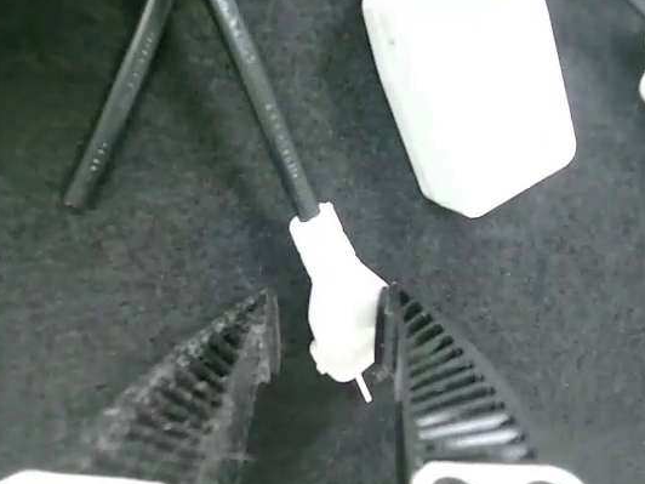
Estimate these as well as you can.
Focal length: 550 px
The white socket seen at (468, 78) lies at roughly 111 mm from the camera.
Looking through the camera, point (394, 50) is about 112 mm away.
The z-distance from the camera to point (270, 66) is 113 mm.
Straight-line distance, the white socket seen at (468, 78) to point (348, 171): 32 mm.
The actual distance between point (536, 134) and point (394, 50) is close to 36 mm.
